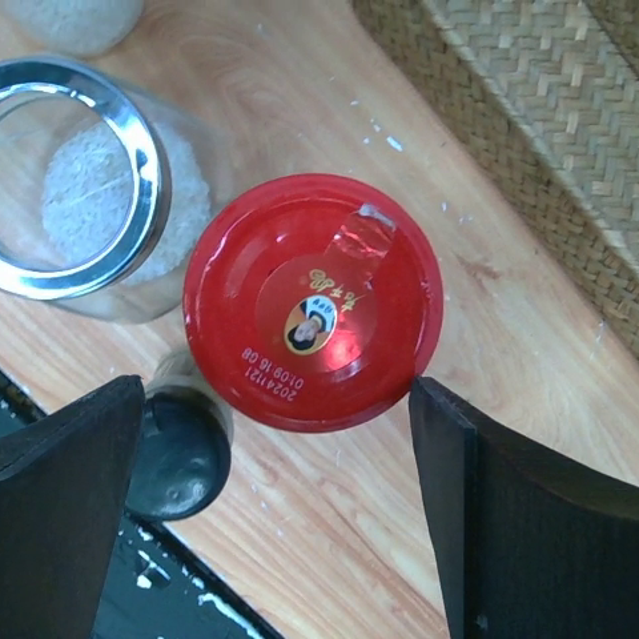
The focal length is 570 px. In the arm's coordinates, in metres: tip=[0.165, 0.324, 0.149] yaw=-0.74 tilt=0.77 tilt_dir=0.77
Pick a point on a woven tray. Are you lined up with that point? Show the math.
Woven tray: at (637, 189)
Going straight down, the gripper lands at: (273, 391)
Error right in the picture ≈ 0.180 m
Error up in the picture ≈ 0.070 m
Picture right, in the arm's axes = (cos(yaw), sin(yaw)) = (cos(-0.74), sin(-0.74)) = (0.738, -0.674)
Picture up, in the arm's axes = (-sin(yaw), cos(yaw)) = (0.674, 0.738)
Move = error right * picture right + error up * picture up = 0.180 * (0.738, -0.674) + 0.070 * (0.674, 0.738) = (0.180, -0.070) m
New position = tip + move = (0.165, 0.324) + (0.180, -0.070) = (0.345, 0.254) m
Length of the move = sqrt(0.180^2 + (-0.070)^2) = 0.193 m
Lined up (within 0.02 m)? 0.193 >= 0.02, so no
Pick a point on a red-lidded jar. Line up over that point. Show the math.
Red-lidded jar: at (312, 282)
Going straight down, the gripper lands at: (273, 391)
Error right in the picture ≈ 0.010 m
Error up in the picture ≈ 0.028 m
Picture right, in the arm's axes = (cos(yaw), sin(yaw)) = (cos(-0.74), sin(-0.74)) = (0.738, -0.674)
Picture up, in the arm's axes = (-sin(yaw), cos(yaw)) = (0.674, 0.738)
Move = error right * picture right + error up * picture up = 0.010 * (0.738, -0.674) + 0.028 * (0.674, 0.738) = (0.026, 0.014) m
New position = tip + move = (0.165, 0.324) + (0.026, 0.014) = (0.191, 0.338) m
Length of the move = sqrt(0.026^2 + 0.014^2) = 0.030 m
Lined up before moving (within 0.02 m)? 0.030 >= 0.02, so no
